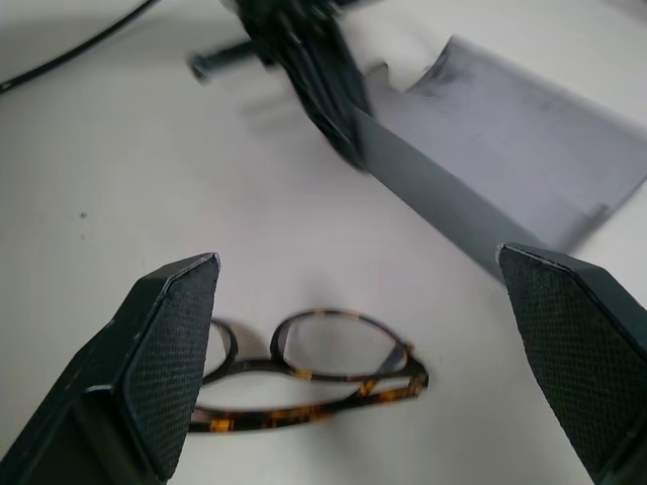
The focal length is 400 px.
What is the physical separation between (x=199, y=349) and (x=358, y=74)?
0.550ft

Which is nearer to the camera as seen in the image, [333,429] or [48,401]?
[48,401]

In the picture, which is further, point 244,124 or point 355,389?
point 244,124

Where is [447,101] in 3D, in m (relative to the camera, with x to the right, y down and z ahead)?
(0.093, -0.102, 0.287)

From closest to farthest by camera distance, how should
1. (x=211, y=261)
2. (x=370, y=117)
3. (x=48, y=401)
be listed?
(x=48, y=401)
(x=211, y=261)
(x=370, y=117)

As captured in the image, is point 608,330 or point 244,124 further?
point 244,124

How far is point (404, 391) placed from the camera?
162mm

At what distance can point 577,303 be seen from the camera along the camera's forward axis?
0.07 meters

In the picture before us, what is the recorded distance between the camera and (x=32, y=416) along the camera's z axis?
0.175 feet

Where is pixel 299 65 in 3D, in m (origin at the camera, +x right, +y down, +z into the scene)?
(-0.009, -0.086, 0.194)

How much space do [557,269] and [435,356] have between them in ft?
0.34

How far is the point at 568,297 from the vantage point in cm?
7.4

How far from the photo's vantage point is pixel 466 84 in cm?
30.1

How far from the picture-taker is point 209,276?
95 mm

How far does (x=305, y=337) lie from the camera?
174 mm

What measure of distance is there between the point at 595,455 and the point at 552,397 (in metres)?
0.01

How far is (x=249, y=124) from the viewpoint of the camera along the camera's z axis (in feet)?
0.81

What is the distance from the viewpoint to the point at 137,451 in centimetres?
6.1

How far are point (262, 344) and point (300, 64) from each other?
0.13 metres

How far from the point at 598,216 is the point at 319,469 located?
0.693 ft

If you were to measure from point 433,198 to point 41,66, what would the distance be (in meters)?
0.29

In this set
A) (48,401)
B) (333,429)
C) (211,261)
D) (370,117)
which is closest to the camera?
(48,401)

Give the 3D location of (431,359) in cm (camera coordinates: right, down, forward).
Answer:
(4.8, 5.0, 17.1)
